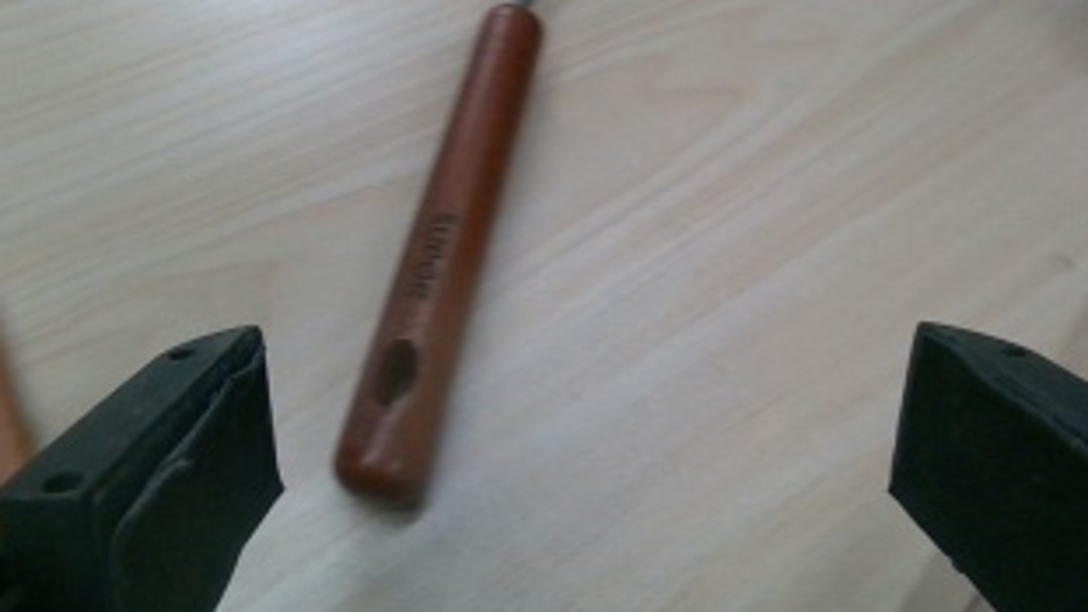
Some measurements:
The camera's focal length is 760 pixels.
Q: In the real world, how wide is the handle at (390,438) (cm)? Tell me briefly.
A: Roughly 1.7 cm.
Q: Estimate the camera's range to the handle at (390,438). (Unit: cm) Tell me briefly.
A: Close to 14.7 cm.
